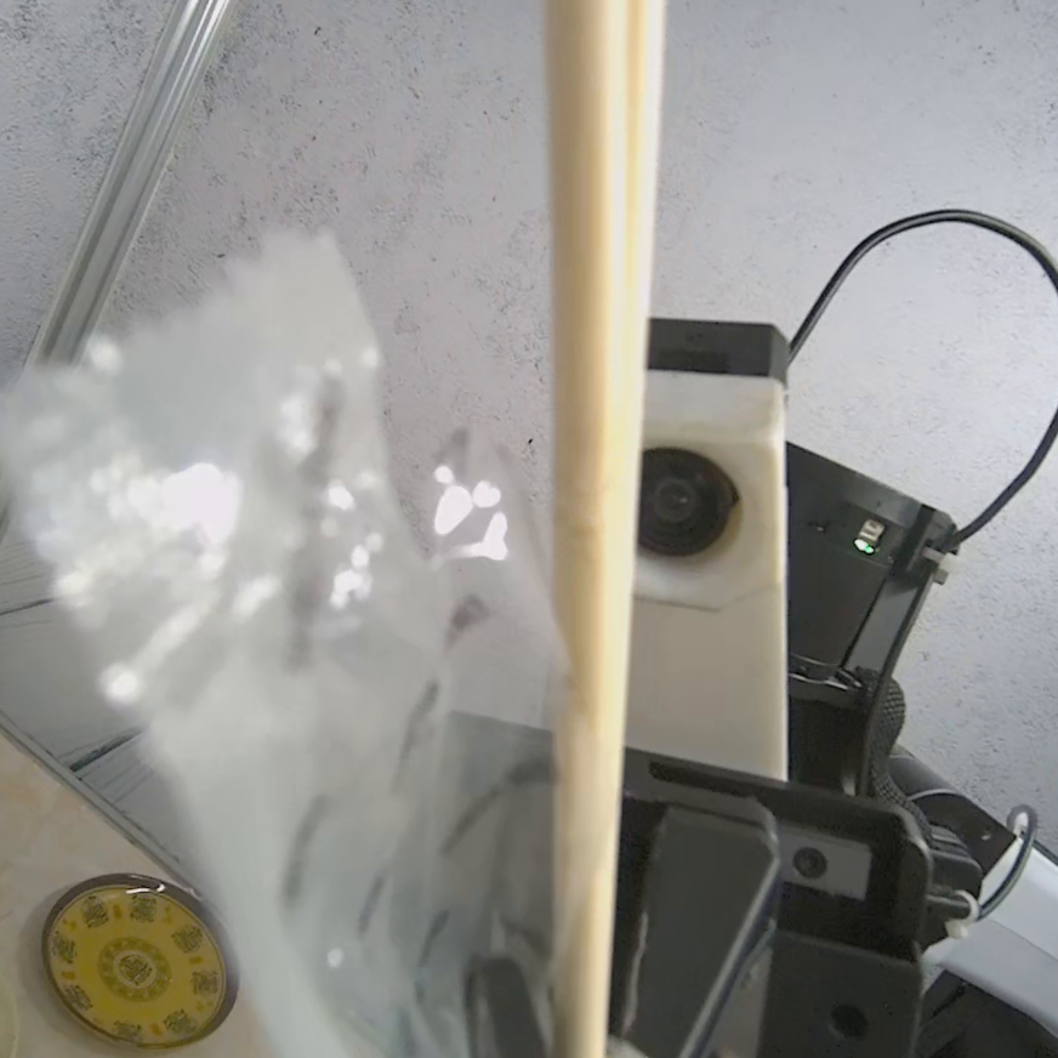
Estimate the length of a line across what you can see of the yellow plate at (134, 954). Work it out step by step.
Actual size ≈ 13.3 cm
Edge pixels: (102, 876), (170, 1047)
Size in the image = √((170 - 102)² + (1047 - 876)²) = 184 px
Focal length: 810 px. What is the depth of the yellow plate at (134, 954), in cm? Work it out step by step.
Depth = focal length × actual size / size in the image = 810 × 13.3 / 184 = 58.5 cm
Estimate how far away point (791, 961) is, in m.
0.151
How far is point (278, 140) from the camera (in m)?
0.741
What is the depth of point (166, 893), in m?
0.666
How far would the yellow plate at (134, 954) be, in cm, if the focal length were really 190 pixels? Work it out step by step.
Depth = focal length × actual size / size in the image = 190 × 13.3 / 184 = 13.7 cm
